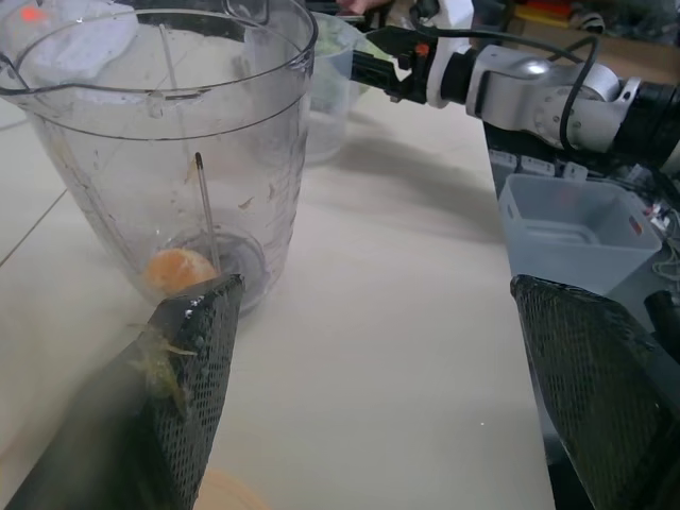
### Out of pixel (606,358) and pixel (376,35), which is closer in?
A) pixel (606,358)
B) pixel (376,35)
A

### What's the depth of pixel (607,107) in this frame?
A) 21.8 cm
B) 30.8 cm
B

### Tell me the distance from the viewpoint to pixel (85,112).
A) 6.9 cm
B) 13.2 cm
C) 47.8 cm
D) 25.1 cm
B

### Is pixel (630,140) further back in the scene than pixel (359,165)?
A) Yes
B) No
B

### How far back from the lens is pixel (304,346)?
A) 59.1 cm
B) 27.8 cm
B

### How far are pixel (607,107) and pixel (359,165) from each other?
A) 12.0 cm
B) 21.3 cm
B

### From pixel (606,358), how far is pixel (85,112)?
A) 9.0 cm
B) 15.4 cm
B

